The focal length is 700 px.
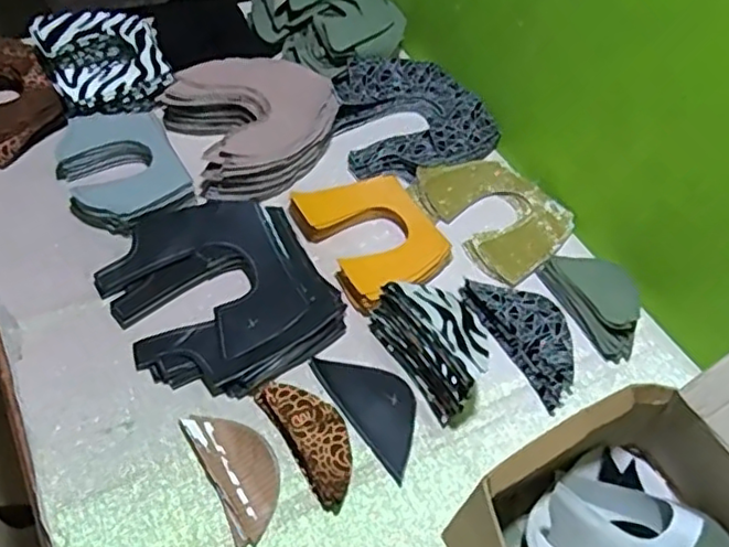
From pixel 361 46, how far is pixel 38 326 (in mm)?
507

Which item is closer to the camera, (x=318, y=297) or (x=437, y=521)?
(x=437, y=521)

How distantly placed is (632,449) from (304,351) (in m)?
0.301

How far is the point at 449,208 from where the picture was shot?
78.9 centimetres

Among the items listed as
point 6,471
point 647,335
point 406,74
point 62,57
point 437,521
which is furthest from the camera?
point 6,471

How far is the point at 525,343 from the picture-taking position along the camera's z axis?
2.211 feet

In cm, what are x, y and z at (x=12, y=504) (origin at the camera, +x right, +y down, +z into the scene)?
(-61.4, 40.4, 117.9)

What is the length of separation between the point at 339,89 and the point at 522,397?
41.6 centimetres

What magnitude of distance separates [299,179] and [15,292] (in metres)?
0.319

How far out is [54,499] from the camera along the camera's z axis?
1.711ft

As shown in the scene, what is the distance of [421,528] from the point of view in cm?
56.1

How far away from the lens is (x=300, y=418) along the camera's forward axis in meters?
0.583

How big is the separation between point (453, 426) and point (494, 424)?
3.9cm

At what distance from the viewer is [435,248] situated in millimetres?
721

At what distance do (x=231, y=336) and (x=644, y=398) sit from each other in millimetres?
345

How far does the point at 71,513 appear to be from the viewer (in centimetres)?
52.0

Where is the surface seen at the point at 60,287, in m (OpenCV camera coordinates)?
(-0.290, 0.013, 0.645)

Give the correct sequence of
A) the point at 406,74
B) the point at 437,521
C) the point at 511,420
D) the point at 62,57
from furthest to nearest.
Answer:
the point at 406,74 > the point at 62,57 > the point at 511,420 > the point at 437,521

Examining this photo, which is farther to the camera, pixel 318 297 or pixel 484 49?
pixel 484 49

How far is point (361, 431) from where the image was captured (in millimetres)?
601

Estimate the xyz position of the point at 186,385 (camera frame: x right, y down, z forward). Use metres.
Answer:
(-0.156, 0.099, 0.604)

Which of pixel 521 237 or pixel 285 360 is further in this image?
pixel 521 237

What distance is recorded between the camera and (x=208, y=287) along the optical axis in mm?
673
